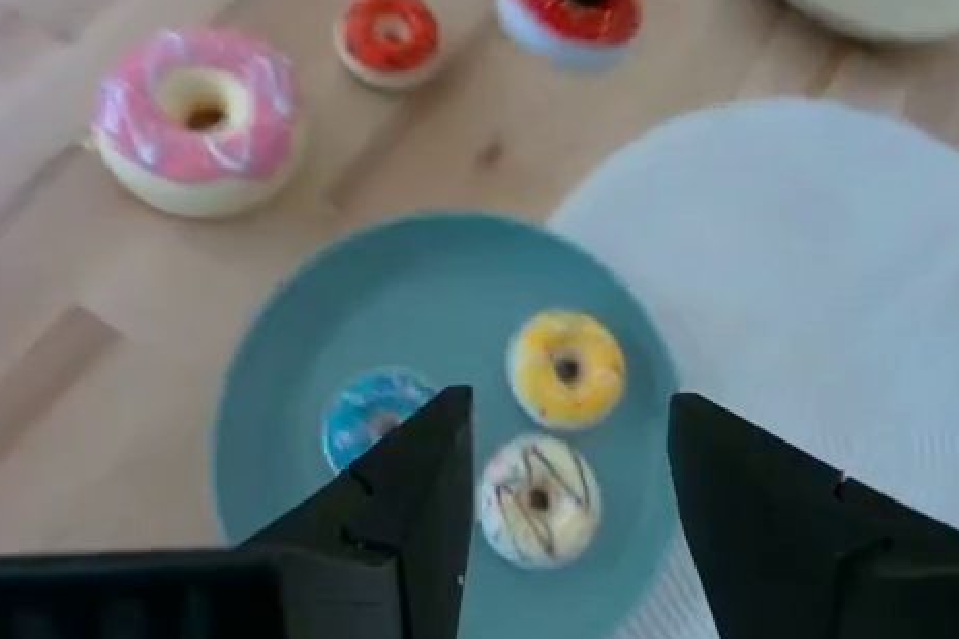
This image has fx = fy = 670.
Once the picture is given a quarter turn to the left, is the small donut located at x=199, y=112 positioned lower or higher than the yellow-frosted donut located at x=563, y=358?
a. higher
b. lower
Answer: b.
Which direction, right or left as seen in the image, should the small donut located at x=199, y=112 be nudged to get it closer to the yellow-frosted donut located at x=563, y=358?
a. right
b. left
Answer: a.
